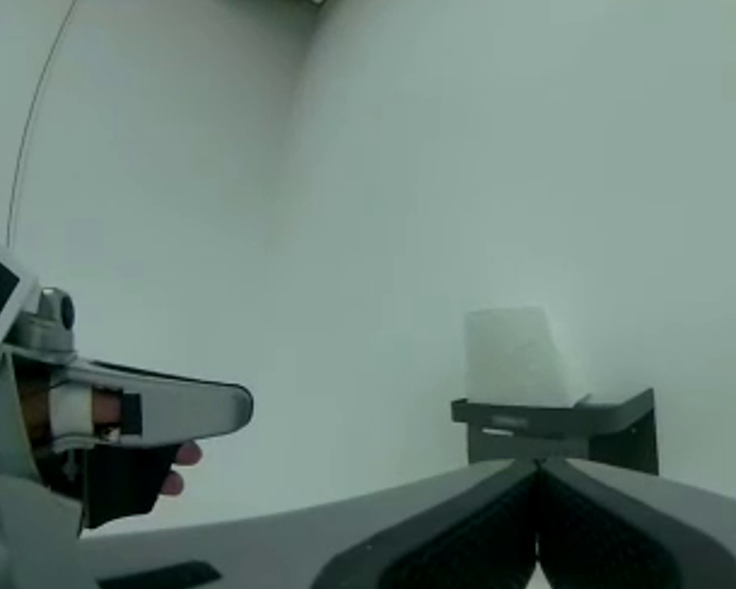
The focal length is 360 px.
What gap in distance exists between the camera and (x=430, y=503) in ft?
0.269

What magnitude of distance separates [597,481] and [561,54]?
503 mm

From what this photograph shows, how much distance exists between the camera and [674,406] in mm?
228

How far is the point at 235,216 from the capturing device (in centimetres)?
127.2

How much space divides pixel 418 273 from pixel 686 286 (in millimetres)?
383

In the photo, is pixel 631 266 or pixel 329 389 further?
pixel 329 389

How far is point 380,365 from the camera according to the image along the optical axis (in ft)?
2.051

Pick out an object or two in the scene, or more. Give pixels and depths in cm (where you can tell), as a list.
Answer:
- roll (512,351)
- holder (568,430): 23.4 cm

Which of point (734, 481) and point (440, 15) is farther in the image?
point (440, 15)

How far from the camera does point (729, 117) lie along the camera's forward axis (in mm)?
194

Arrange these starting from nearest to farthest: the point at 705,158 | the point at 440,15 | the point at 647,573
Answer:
the point at 647,573 → the point at 705,158 → the point at 440,15

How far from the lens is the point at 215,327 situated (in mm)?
1185

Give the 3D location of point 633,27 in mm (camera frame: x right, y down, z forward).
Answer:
(271, -321, 285)

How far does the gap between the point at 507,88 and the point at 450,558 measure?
1.774ft

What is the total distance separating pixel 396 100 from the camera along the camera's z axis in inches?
27.88

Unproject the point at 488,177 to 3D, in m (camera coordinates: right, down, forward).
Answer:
(0.151, -0.158, 0.456)

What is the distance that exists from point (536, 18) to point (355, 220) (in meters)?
0.493

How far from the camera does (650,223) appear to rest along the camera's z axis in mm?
261
